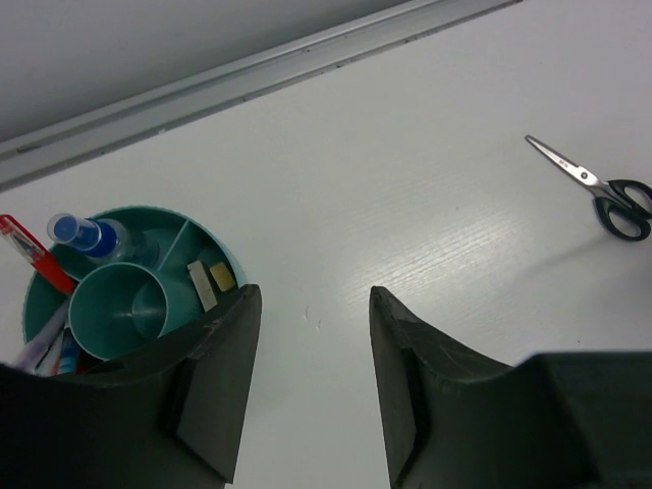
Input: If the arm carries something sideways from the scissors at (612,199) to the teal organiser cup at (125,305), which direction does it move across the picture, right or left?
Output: left
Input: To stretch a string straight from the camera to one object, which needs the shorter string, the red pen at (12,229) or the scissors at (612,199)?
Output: the red pen
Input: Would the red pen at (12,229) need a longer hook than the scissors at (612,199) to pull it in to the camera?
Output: no
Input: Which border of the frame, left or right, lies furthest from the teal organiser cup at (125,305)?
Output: right
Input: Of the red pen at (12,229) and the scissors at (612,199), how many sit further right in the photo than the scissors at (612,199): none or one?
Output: none
